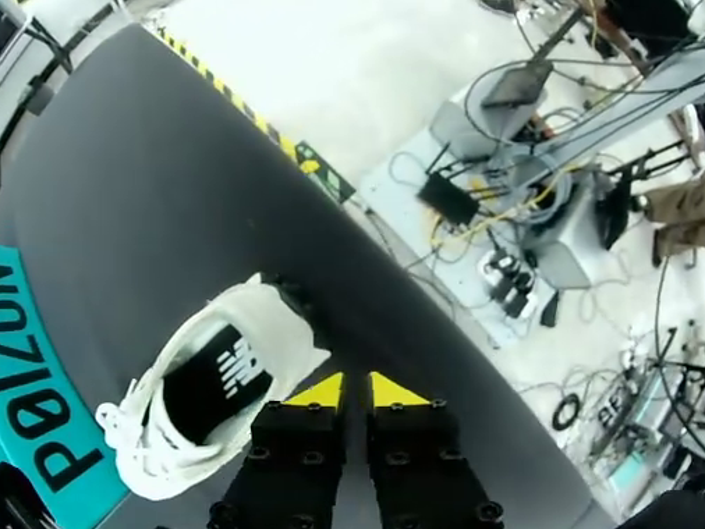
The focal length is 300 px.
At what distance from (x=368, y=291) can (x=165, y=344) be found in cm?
20.4

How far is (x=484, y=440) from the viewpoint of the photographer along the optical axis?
0.24 m

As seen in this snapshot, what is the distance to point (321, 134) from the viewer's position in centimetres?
105.7

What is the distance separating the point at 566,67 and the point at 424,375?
214.0 cm

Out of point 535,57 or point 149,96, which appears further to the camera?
point 535,57

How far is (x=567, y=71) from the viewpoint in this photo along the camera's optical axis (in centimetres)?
119.7

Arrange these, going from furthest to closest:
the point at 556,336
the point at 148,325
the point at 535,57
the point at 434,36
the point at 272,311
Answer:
the point at 434,36 → the point at 556,336 → the point at 535,57 → the point at 148,325 → the point at 272,311

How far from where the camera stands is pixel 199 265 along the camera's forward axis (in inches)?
9.67

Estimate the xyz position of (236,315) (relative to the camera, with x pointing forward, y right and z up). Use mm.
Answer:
(149, -63, -27)

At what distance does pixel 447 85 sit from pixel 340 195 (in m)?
0.75

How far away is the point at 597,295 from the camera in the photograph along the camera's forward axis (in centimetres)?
106.8

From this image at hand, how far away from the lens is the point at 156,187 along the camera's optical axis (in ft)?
0.82

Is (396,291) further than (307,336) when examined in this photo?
Yes

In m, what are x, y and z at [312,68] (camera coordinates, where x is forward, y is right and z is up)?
(1.094, -0.182, 0.871)

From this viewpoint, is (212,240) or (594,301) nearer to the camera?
(212,240)

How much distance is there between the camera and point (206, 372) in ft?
0.66

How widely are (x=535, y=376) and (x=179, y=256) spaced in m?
1.32

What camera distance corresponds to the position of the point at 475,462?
0.793 ft

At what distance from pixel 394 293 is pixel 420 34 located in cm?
154.3

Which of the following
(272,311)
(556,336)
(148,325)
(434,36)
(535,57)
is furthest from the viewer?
(434,36)

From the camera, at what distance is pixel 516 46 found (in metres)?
1.19

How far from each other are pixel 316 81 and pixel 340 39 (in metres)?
0.32

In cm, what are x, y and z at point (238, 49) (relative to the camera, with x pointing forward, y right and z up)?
(109.5, -57.2, 106.8)
